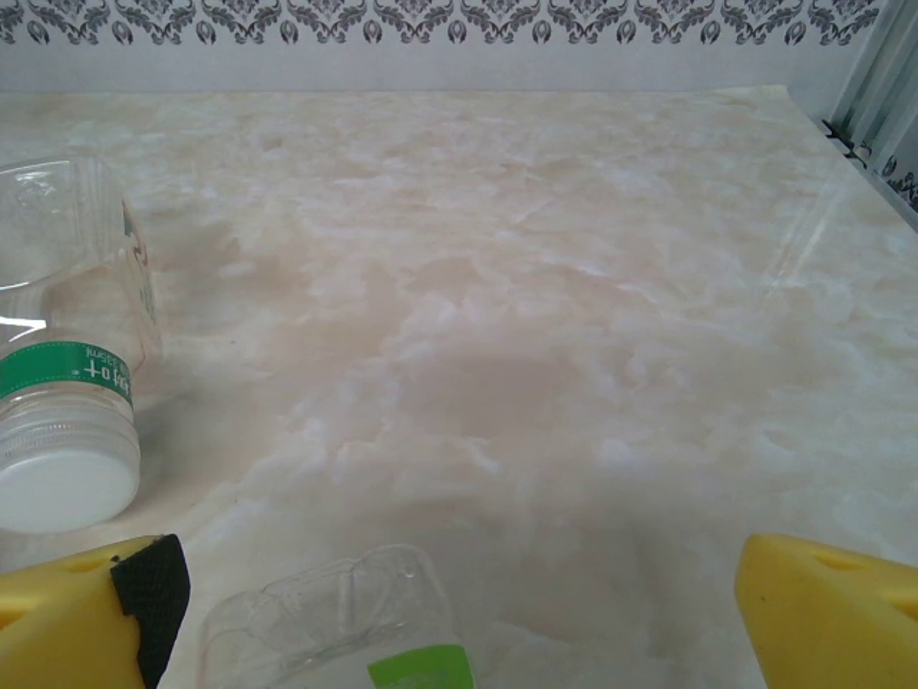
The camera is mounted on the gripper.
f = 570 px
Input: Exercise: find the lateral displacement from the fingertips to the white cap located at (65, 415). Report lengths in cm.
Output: 11.5 left
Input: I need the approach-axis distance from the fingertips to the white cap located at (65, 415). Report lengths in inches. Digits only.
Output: 2.8
